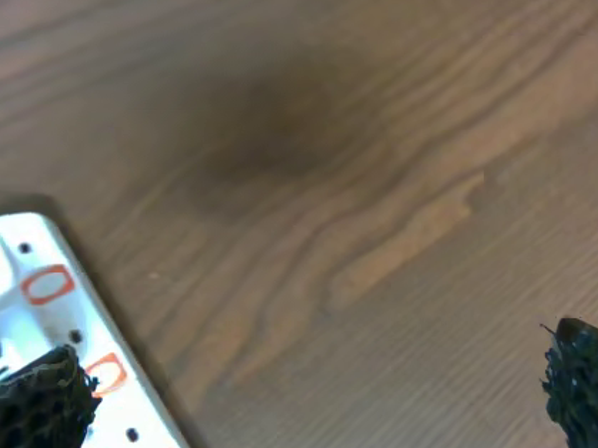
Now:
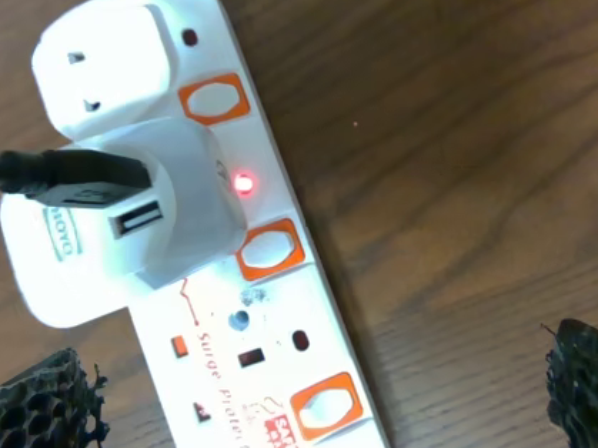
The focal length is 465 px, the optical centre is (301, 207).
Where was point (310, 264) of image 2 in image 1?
[133, 380]
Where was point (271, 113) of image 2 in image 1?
[96, 279]
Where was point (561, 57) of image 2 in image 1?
[273, 207]
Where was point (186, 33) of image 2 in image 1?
[22, 246]
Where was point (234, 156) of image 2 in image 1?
[66, 319]
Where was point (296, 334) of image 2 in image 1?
[128, 431]
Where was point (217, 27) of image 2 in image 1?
[44, 237]
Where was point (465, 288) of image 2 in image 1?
[247, 367]
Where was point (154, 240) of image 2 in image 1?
hidden
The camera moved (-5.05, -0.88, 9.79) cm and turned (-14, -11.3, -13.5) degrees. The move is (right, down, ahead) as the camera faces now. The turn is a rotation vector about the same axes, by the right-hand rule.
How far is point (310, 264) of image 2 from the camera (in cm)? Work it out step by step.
Same point in image 1: (133, 380)
Lens distortion: small
Without the rotation = (133, 380) rotated by (14, 11.3, 13.5) degrees = (217, 226)
Disparity in x = 217 - 310 = -93 px
Pixels from centre = 217 - 301 = -84 px
Depth = (focal length * move right - pixels from centre * move ahead) / disparity = (465 * (-5.05) - (-84) * 9.79) / (-93) = (-2348.25 - (-822.36)) / (-93) = -1525.89 / (-93) = 16.4 cm
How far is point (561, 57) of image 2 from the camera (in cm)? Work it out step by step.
Same point in image 1: (273, 207)
Lens distortion: small
Without the rotation = (273, 207) rotated by (14, 11.3, 13.5) degrees = (380, 96)
Disparity in x = 380 - 561 = -181 px
Pixels from centre = 380 - 301 = 79 px
Depth = (focal length * move right - pixels from centre * move ahead) / disparity = (465 * (-5.05) - 79 * 9.79) / (-181) = (-2348.25 - 773.41) / (-181) = -3121.66 / (-181) = 17.2 cm
